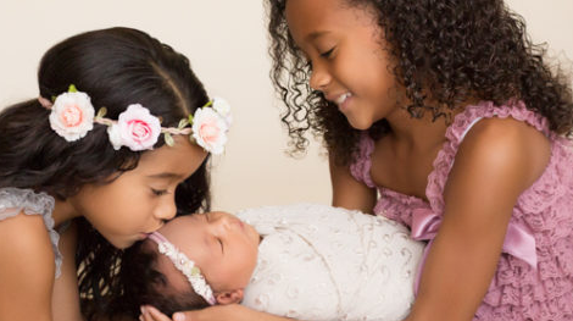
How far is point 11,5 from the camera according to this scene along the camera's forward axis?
3.72m

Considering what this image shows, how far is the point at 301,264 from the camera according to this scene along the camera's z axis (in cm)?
220

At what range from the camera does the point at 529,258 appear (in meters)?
2.17

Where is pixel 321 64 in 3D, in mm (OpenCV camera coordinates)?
(71, -199, 2222)

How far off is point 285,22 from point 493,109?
560 mm

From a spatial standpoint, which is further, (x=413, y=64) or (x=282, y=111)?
(x=282, y=111)

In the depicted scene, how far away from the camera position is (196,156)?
2088 mm

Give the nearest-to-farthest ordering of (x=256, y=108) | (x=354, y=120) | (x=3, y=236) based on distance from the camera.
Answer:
(x=3, y=236) → (x=354, y=120) → (x=256, y=108)

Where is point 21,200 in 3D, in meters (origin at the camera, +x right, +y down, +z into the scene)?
(-0.48, 0.07, 1.92)

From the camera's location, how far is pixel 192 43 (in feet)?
12.7

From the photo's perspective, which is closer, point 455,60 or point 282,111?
point 455,60

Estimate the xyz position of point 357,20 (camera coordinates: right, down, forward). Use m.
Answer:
(0.14, -0.28, 2.18)

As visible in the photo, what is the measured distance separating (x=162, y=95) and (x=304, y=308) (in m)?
0.53

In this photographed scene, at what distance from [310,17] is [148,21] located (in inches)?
67.1

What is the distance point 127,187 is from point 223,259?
268mm

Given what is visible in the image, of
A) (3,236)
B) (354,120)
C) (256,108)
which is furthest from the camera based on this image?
(256,108)

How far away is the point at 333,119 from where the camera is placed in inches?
103

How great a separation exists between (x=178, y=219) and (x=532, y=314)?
746mm

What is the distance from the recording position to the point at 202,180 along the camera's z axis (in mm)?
2367

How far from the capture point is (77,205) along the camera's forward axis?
2086 millimetres

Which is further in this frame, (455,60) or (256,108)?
(256,108)

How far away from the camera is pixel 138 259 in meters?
2.18

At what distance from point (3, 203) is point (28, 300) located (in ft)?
0.60
